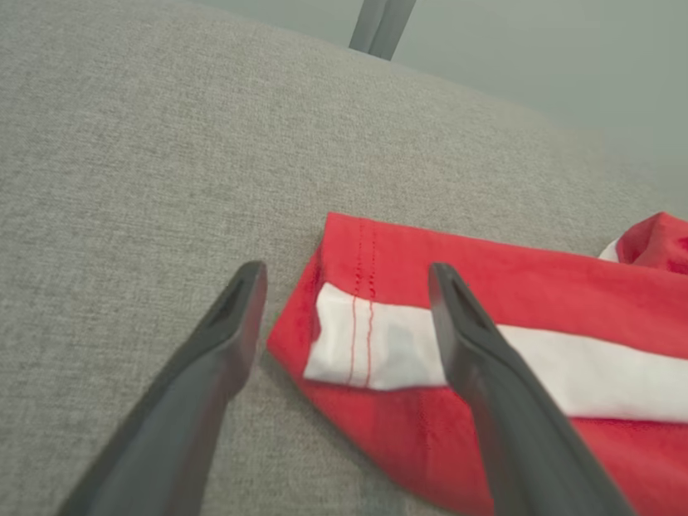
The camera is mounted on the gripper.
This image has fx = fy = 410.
The stitched leg hem at pixel column 343, row 333 vs the point at column 129, row 219, which is nearer the lens? Answer in a sentence.
The nearer one is the stitched leg hem at pixel column 343, row 333.
Can you tell how far the point at column 373, row 350 is from the camera (cm)? Answer in a sentence.
It's roughly 11.0 cm from the lens.
How far does the camera sit from the point at column 649, row 7 (cm)? Answer in a sentence.
The depth is 59.7 cm.
